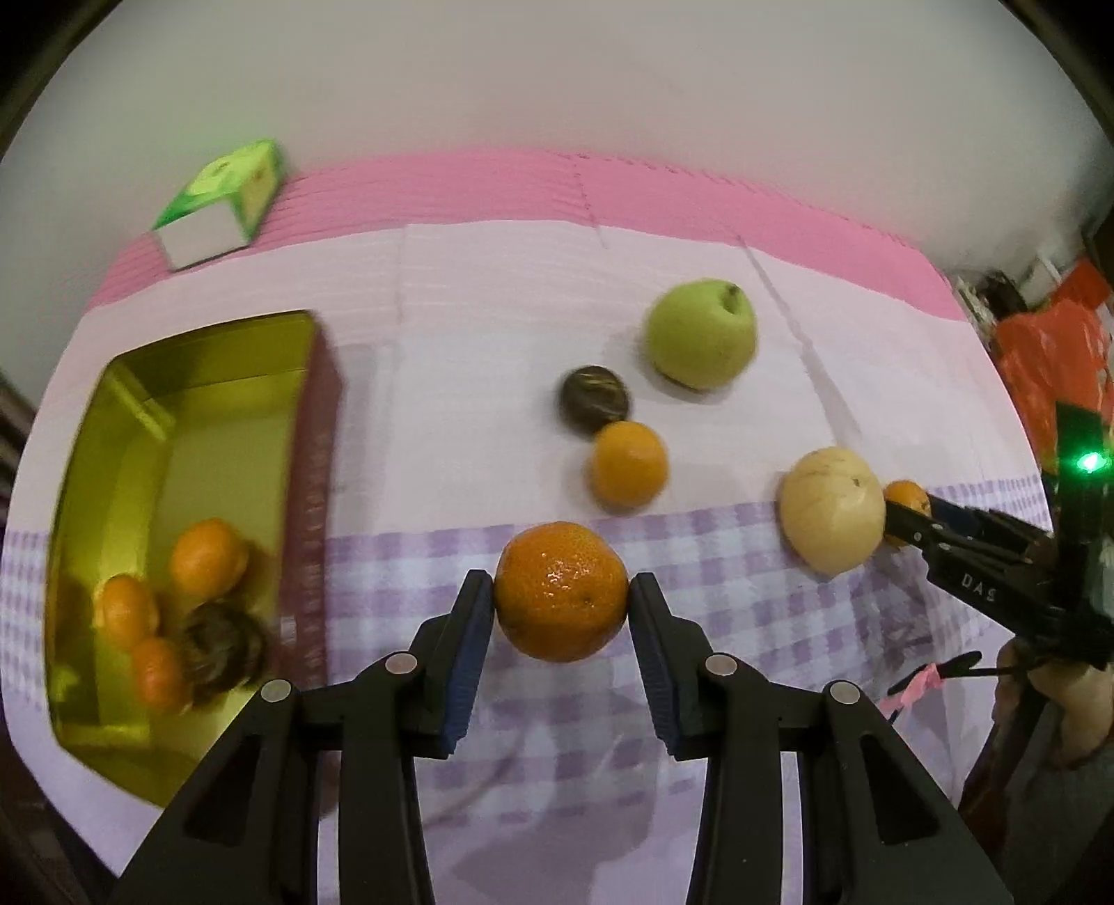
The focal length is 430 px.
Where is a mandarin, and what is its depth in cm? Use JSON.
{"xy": [561, 592], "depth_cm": 10.8}
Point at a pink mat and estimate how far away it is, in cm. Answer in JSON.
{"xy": [627, 189], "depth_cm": 34.6}
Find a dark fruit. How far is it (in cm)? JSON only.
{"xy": [216, 644], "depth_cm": 12.5}
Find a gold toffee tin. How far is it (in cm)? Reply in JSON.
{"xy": [209, 363], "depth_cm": 18.4}
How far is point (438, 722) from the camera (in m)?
0.07
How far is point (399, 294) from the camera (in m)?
0.25
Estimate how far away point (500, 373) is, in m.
0.23
